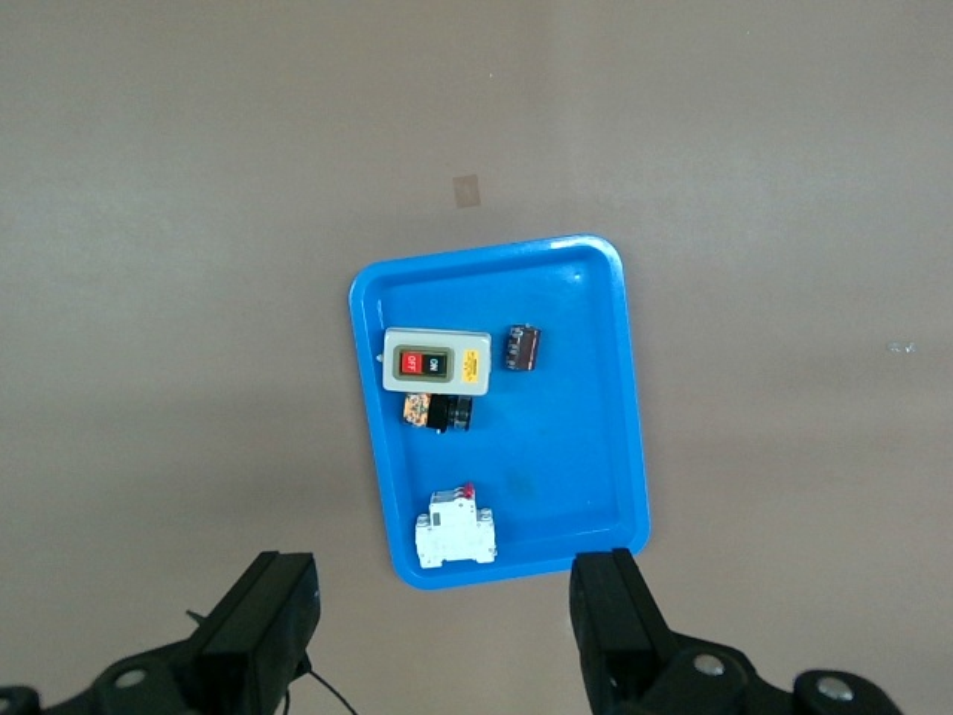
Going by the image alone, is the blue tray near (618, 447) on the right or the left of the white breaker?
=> right
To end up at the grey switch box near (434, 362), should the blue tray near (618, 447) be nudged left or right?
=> left
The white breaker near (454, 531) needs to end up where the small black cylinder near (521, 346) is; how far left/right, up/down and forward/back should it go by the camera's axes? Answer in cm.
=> 6.5 cm right, 18.1 cm up, 1.1 cm back
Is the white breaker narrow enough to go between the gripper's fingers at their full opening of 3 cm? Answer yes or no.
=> no
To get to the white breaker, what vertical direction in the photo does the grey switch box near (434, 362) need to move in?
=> down
